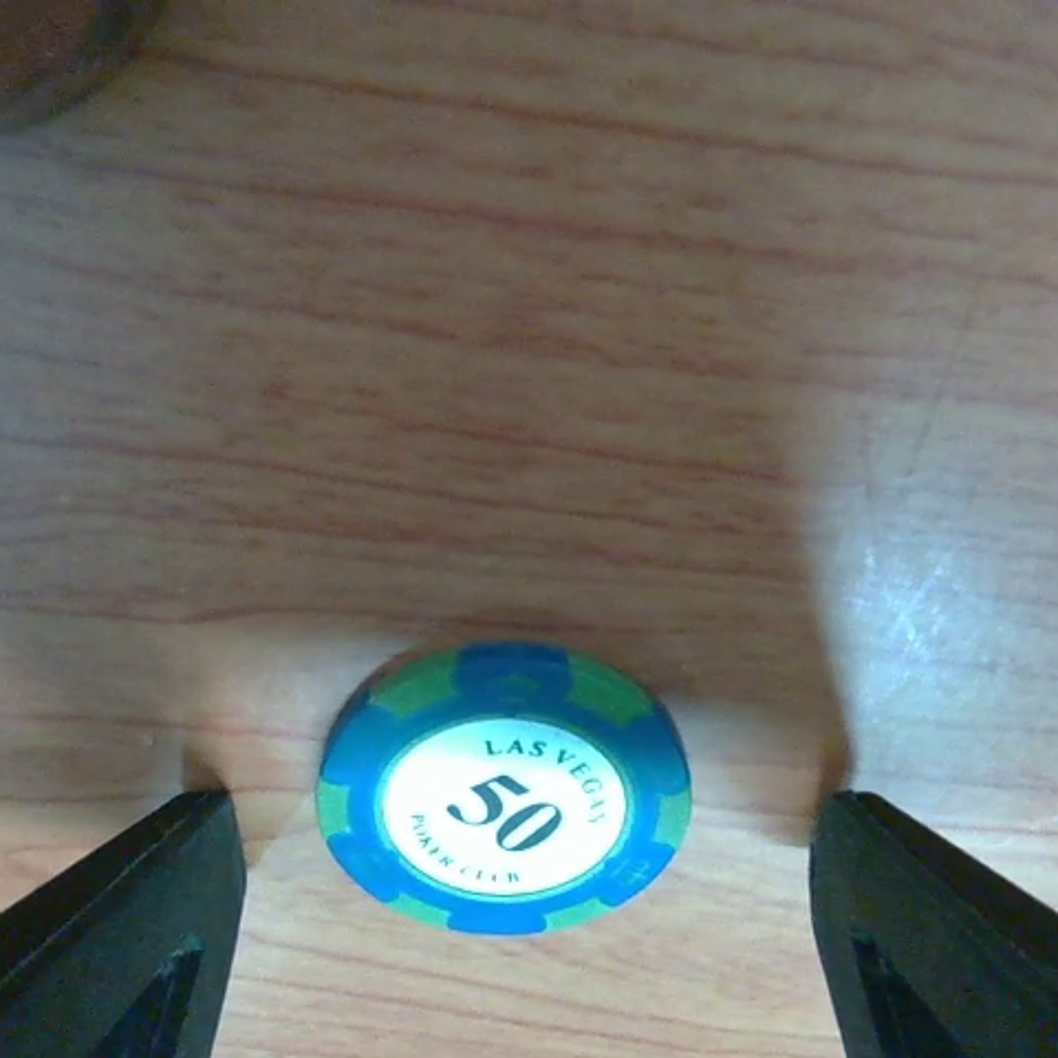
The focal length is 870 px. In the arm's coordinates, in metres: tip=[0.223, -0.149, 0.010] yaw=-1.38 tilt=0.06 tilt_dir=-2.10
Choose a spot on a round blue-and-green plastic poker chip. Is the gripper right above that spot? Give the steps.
Round blue-and-green plastic poker chip: pixel (505, 785)
Spot straight below the gripper: (529, 844)
Offset right in the picture ≈ -0.002 m
Offset up in the picture ≈ 0.011 m
Picture right, in the arm's axes = (cos(yaw), sin(yaw)) = (cos(-1.38), sin(-1.38)) = (0.190, -0.982)
Picture up, in the arm's axes = (-sin(yaw), cos(yaw)) = (0.982, 0.190)
Move = offset right × picture right + offset up × picture up = -0.002 × (0.190, -0.982) + 0.011 × (0.982, 0.190) = (0.010, 0.004) m
Goal = tip + move = (0.223, -0.149) + (0.010, 0.004) = (0.233, -0.145) m
Length of the move = √(0.010² + 0.004²) = 0.011 m
Lined up (within 0.02 m)? 0.011 < 0.02, so yes
